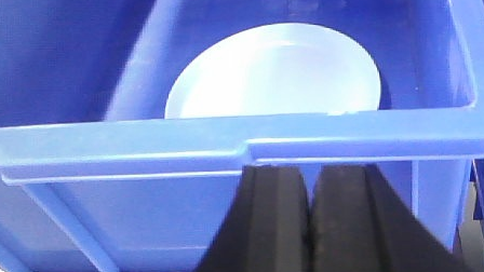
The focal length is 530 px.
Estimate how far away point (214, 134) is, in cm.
24.8
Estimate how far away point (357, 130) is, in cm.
23.9
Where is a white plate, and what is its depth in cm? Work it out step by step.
Location: (272, 76)
Endpoints: (182, 72), (376, 66)
Size in the image = √((376 − 182)² + (72 − 66)²) = 194 px
Actual size ≈ 17.5 cm
Distance from the camera = focal length × actual size ÷ size in the image = 530 × 17.5 ÷ 194 = 47.8 cm
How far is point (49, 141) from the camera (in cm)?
25.9
